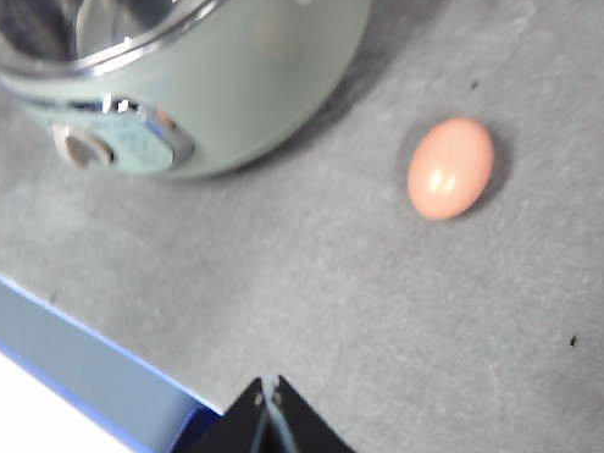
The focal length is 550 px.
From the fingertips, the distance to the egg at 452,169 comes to 21.4 centimeters.
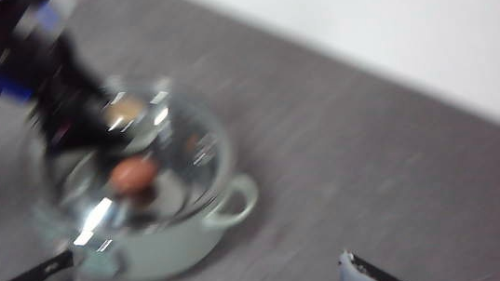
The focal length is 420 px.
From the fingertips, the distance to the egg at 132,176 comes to 40.3 centimeters.
